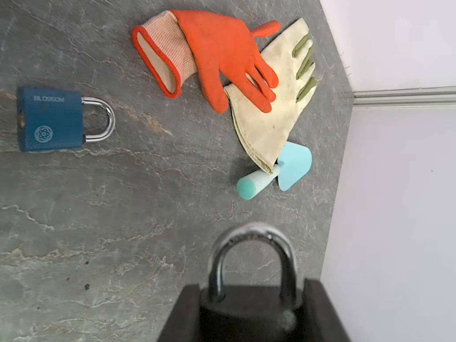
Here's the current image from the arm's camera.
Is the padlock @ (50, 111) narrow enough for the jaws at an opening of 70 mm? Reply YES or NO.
YES.
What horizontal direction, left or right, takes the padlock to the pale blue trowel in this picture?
Right.
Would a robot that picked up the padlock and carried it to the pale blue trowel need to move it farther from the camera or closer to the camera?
Farther.
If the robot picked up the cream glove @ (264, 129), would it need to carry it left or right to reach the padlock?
Left.
